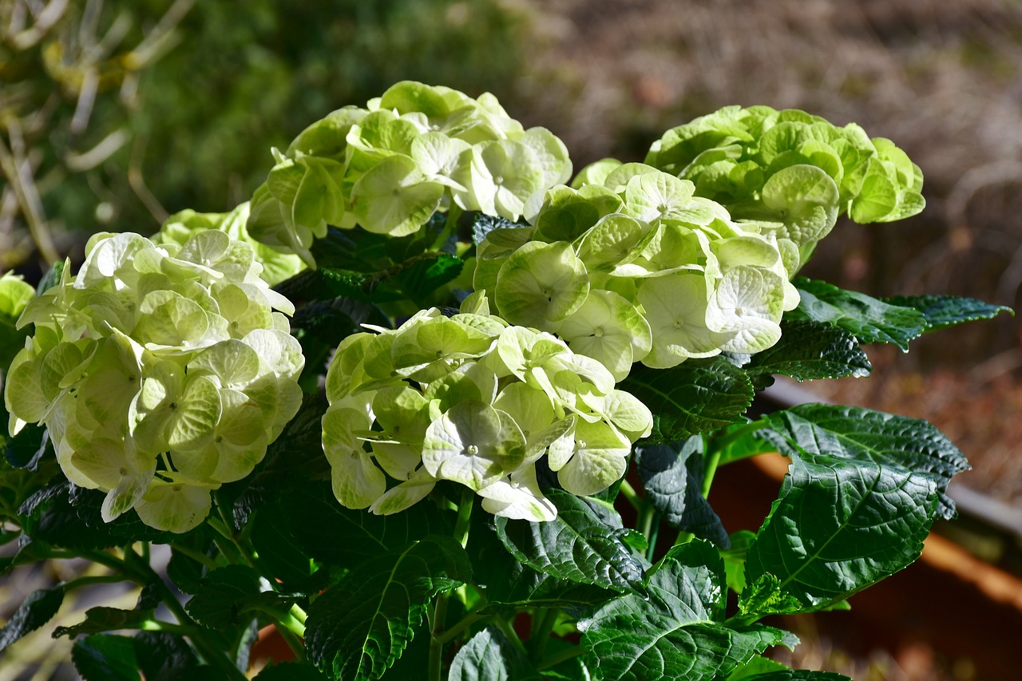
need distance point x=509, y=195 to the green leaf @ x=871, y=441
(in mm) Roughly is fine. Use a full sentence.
Point x=509, y=195 and the green leaf @ x=871, y=441 are 190 millimeters apart.
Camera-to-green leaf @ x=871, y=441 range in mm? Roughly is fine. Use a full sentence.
The depth of the green leaf @ x=871, y=441 is 604 millimeters.
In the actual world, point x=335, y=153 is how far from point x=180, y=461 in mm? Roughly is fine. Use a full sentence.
Point x=335, y=153 and point x=180, y=461 sit about 157 millimeters from each other.
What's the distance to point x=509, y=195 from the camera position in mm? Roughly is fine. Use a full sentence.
The photo places point x=509, y=195 at a depth of 574 millimeters.
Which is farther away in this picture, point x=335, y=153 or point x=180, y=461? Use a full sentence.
Between point x=335, y=153 and point x=180, y=461, the more distant from the lens is point x=335, y=153.
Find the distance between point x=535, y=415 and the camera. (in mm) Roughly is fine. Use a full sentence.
The depth of point x=535, y=415 is 479 millimeters.
